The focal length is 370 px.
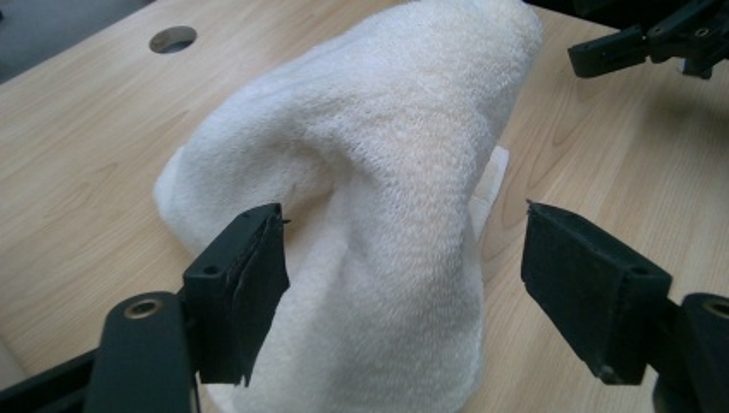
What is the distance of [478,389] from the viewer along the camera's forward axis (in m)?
0.195

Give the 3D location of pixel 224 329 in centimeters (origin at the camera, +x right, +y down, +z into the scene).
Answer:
(-2.6, 2.3, 6.9)

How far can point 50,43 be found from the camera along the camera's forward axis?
143.6 cm

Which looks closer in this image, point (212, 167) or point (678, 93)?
point (212, 167)

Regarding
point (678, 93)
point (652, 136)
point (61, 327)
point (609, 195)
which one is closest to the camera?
point (61, 327)

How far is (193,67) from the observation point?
1.181ft

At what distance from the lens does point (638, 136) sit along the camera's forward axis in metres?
0.285

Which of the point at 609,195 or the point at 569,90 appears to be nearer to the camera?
the point at 609,195

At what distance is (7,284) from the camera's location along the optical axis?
0.243 m

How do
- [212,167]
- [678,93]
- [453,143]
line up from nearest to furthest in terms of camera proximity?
[453,143] < [212,167] < [678,93]

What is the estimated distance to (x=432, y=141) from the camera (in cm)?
12.1

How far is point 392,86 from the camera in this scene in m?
0.126

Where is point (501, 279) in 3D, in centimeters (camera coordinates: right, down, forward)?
(8.3, 4.5, 22.8)

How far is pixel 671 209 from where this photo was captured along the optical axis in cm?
25.0

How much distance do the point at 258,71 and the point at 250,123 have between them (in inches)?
9.10

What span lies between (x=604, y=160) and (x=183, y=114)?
13.49 inches

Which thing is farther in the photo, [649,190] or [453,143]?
[649,190]

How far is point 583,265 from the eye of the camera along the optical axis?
7.7cm

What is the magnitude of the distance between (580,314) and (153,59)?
42.5 cm

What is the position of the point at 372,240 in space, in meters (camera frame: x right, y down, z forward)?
(0.002, 0.011, 0.123)

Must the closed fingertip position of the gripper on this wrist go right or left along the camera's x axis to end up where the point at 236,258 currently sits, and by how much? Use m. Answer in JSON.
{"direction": "left", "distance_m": 0.035}

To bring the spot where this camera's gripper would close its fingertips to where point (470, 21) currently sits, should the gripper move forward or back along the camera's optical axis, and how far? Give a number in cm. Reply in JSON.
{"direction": "forward", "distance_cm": 2.2}

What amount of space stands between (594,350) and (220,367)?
7.4 centimetres

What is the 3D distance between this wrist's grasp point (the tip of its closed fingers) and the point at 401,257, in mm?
9

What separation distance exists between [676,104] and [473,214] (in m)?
0.208

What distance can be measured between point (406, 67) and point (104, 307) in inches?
9.13

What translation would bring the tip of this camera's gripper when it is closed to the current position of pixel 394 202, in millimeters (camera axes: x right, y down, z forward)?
(0, -9, 5)
